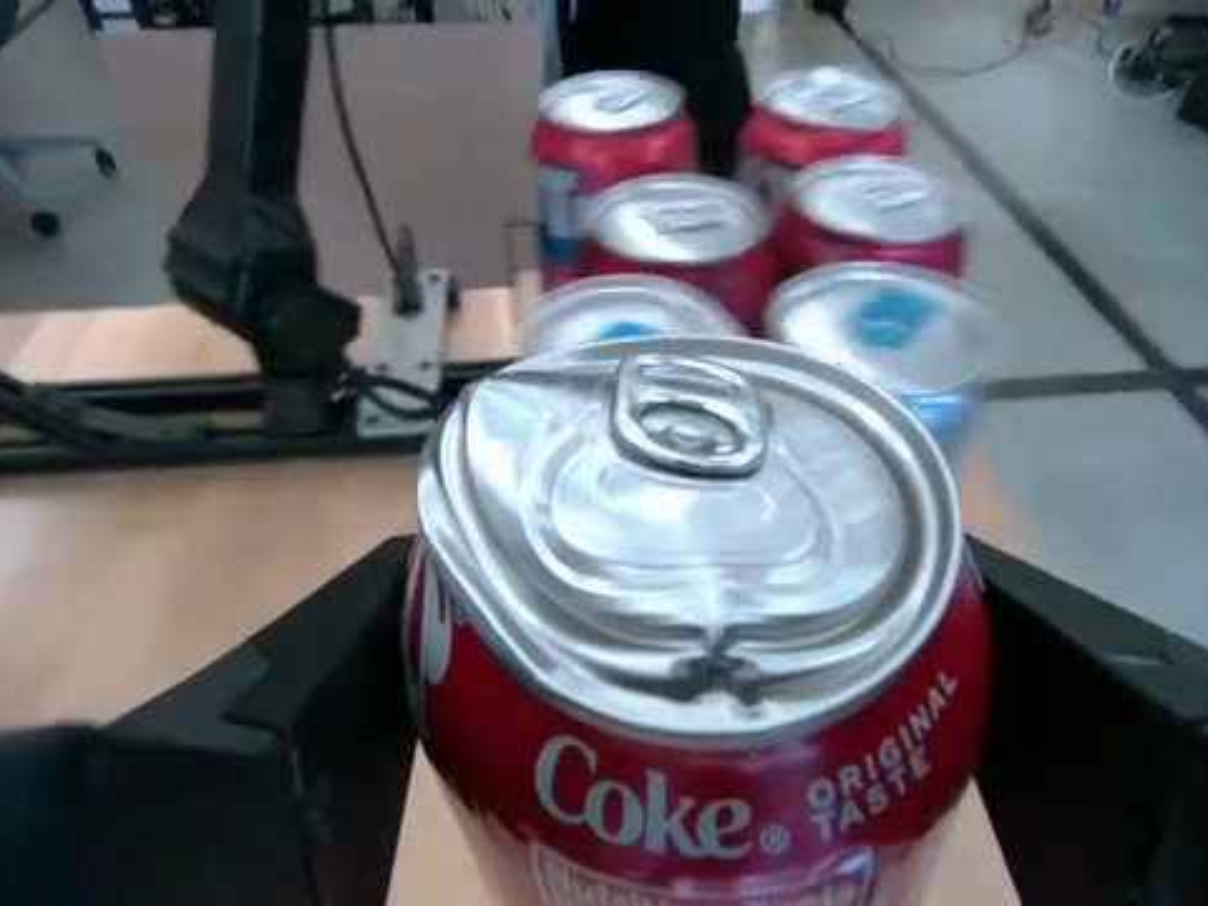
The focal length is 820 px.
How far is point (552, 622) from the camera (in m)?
0.07
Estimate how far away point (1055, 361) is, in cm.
192.4
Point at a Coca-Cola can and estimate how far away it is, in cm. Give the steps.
Position in the image: (869, 212)
Endpoints: (781, 214), (963, 217)
Span in pixels = sqrt((963 - 781)^2 + (217 - 214)^2) = 182 px
Physical span: about 5.7 cm
Depth = focal length * physical span / span in pixels = 820 * 5.7 / 182 = 25.7 cm
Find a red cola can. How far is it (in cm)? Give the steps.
Position in the image: (675, 225)
Endpoints: (590, 208), (780, 269)
Span in pixels = sqrt((780 - 590)^2 + (269 - 208)^2) = 200 px
Physical span: about 6.2 cm
Depth = focal length * physical span / span in pixels = 820 * 6.2 / 200 = 25.4 cm
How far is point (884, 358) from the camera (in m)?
0.19
